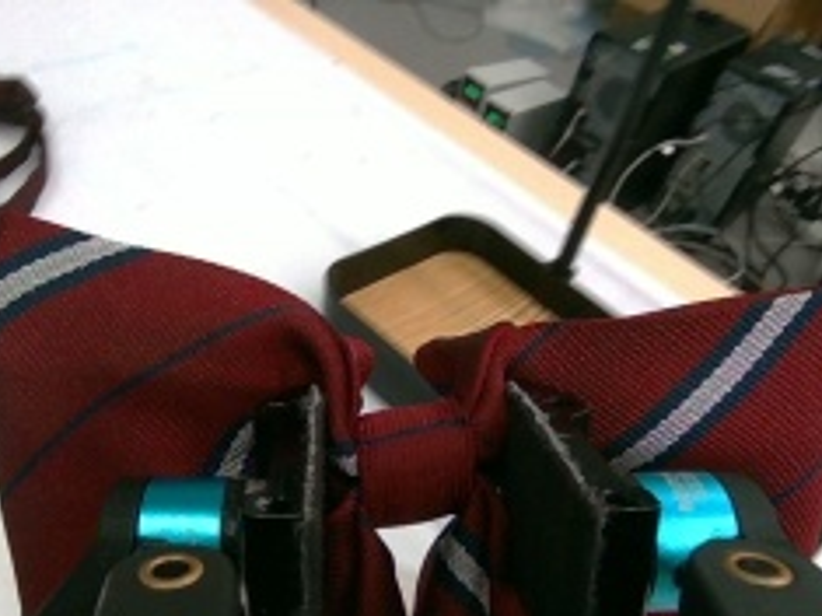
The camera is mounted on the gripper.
[request] Could you tell me whether the knot located at column 414, row 439 would fit into a gap 3 centimetres wide? Reply YES or NO.
[reply] YES
[request] How much distance separates the camera from the dark red necktie located at column 141, row 344? Don't use digits.
[reply] Ten centimetres
